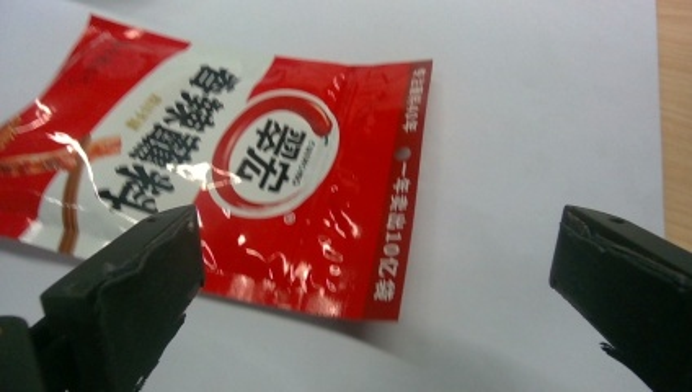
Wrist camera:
What's the distance from my viewpoint to the spot at pixel (53, 136)?
Looks like 6.8 inches.
Where in the image can you see the pouch?
(270, 172)
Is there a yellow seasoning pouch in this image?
no
The spot at pixel (581, 124) is how far from the spot at pixel (529, 196)?
Approximately 2.6 inches.
